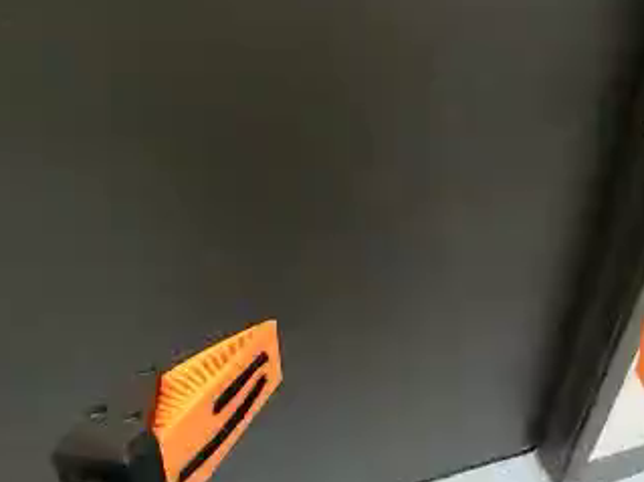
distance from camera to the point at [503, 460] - 920 mm.
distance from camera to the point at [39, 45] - 387 mm.
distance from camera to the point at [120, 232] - 493 mm.
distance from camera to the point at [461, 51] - 384 mm.
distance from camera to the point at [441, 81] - 401 mm.
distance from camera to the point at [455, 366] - 684 mm.
